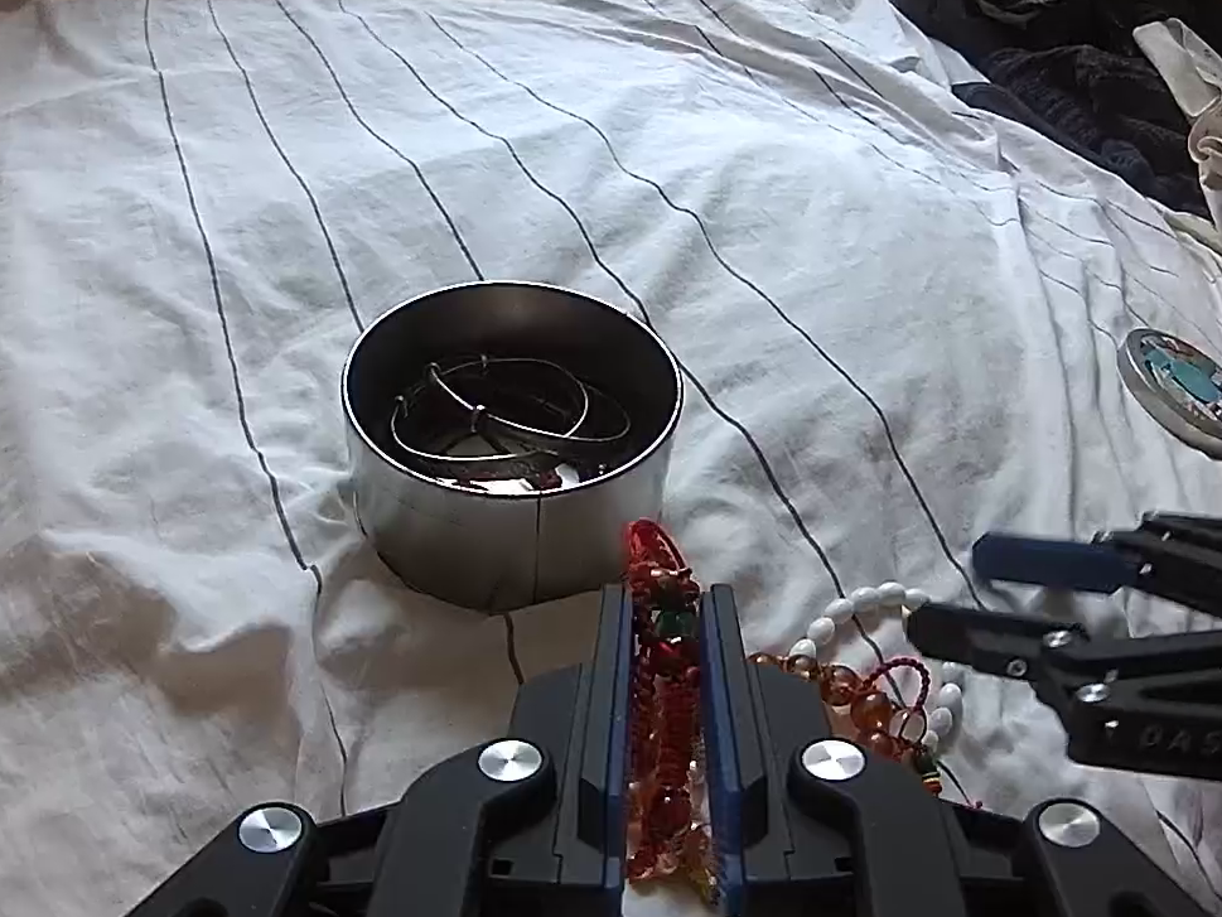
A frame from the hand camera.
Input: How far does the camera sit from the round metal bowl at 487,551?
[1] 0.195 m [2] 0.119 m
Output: [1]
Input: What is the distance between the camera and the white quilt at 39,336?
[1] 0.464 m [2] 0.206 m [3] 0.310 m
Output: [2]
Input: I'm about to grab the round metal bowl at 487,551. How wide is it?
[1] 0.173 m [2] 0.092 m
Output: [2]
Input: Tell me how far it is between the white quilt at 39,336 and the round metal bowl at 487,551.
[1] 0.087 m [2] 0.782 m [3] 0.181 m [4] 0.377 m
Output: [3]
